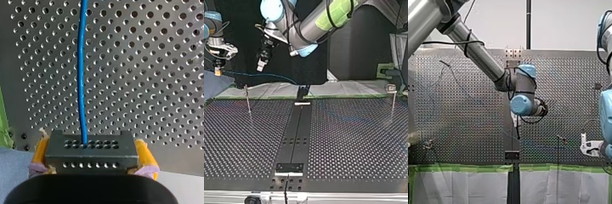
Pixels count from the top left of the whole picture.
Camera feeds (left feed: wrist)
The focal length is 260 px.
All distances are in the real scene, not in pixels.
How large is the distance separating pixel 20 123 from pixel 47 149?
1.255ft

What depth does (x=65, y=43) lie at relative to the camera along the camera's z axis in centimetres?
37.4

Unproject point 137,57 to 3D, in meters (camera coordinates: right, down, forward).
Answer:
(0.050, -0.063, 0.369)

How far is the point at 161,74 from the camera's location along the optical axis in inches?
14.85

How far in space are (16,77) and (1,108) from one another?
8.1cm

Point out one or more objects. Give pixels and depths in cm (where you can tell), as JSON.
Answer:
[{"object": "blue cable", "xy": [82, 67]}, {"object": "dark perforated connector", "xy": [90, 160], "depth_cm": 11.1}, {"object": "perforated table", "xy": [183, 77], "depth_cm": 37.4}]

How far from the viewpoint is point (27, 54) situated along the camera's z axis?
1.288 ft

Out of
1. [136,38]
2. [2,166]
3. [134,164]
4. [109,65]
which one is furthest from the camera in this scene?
[2,166]

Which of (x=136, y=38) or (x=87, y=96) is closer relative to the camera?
(x=136, y=38)

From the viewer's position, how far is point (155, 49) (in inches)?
14.12

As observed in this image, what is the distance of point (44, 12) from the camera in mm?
355

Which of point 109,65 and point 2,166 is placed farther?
point 2,166

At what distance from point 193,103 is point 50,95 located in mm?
227

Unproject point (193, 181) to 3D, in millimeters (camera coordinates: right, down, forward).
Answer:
(171, 149, 487)

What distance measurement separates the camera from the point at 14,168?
1.966 ft

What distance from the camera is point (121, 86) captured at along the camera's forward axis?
15.67 inches

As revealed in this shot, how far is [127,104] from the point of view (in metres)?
0.416

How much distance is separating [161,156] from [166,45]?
0.675 ft
